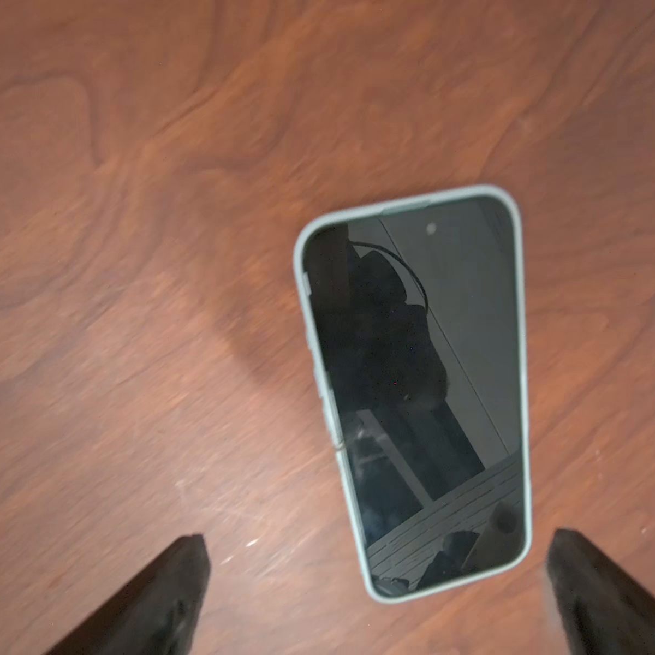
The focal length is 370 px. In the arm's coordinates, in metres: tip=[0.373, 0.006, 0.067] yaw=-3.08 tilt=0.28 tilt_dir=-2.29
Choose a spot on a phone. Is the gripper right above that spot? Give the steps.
Phone: at (414, 391)
Going straight down, the gripper lands at: (359, 445)
Gap right in the picture ≈ 0.021 m
Gap up in the picture ≈ 0.019 m
Picture right, in the arm's axes = (cos(yaw), sin(yaw)) = (cos(-3.08), sin(-3.08)) = (-0.998, -0.062)
Picture up, in the arm's axes = (-sin(yaw), cos(yaw)) = (0.062, -0.998)
Move = gap right · picture right + gap up · picture up = 0.021 · (-0.998, -0.062) + 0.019 · (0.062, -0.998) = (-0.020, -0.020) m
Target = tip + move = (0.373, 0.006) + (-0.020, -0.020) = (0.353, -0.014) m
Length of the move = √((-0.020)² + (-0.020)²) = 0.028 m
Lined up (within 0.02 m)? 0.028 ≥ 0.02, so no
